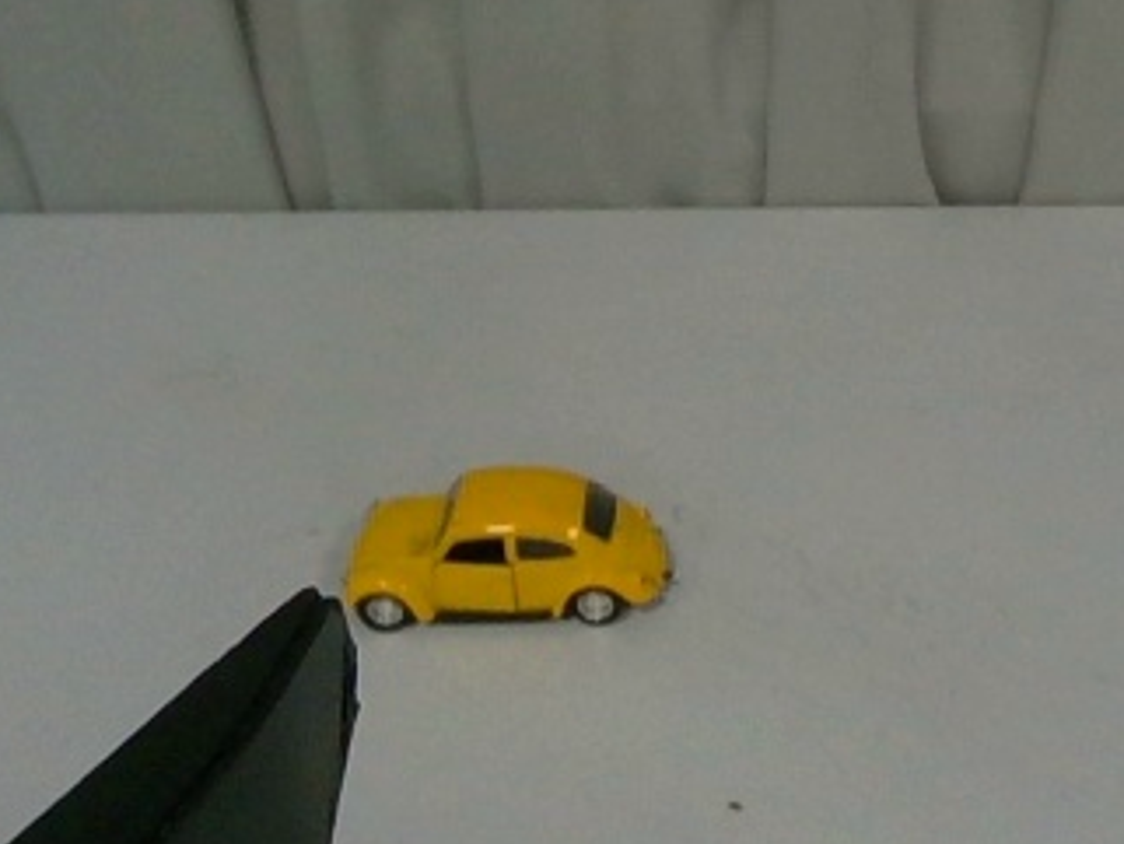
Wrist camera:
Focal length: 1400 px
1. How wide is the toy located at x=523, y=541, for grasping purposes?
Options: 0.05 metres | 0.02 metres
0.05 metres
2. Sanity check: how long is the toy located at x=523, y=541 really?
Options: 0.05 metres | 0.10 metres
0.10 metres
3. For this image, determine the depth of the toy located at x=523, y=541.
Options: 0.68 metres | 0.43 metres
0.43 metres
